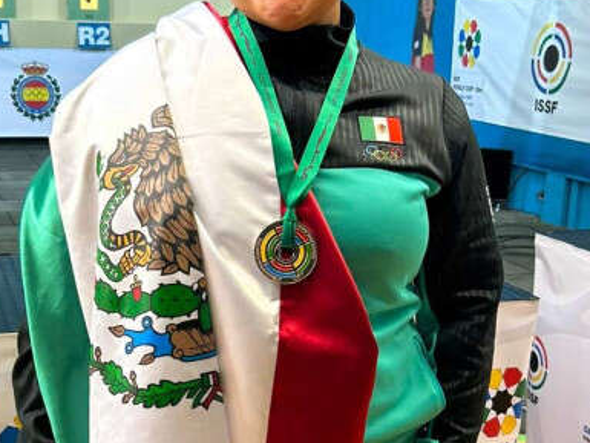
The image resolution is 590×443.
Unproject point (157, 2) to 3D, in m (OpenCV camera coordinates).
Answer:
(-1.55, -2.46, 8.11)

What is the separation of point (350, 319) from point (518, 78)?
14.5 feet

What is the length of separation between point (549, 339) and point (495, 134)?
10.6 ft

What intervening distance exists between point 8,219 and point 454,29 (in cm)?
345

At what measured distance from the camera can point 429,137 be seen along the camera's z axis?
89 centimetres

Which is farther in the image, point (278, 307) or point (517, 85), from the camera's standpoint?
point (517, 85)

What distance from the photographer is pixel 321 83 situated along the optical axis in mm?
883

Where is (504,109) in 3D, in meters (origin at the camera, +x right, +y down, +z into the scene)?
(1.41, -0.76, 5.03)

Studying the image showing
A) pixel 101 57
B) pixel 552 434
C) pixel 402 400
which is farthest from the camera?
pixel 101 57

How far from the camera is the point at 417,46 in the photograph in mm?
5982

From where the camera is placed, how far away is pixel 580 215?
4520mm

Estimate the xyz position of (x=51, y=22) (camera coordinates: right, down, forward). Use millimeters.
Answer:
(-2505, -2046, 7365)

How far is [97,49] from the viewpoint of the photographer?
7.69 meters

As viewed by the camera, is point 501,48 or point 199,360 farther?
point 501,48

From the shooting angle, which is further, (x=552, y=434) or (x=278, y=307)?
(x=552, y=434)

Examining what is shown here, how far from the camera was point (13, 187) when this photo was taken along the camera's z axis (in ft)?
18.9

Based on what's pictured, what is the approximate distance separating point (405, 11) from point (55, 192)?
5.40 meters

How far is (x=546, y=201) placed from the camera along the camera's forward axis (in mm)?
4778

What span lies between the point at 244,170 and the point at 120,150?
14 cm

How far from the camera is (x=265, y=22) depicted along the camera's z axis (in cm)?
85

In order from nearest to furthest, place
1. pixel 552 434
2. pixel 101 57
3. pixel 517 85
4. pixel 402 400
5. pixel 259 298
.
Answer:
1. pixel 259 298
2. pixel 402 400
3. pixel 552 434
4. pixel 517 85
5. pixel 101 57

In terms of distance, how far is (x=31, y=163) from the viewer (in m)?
6.70

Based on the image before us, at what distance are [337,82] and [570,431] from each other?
1.60m
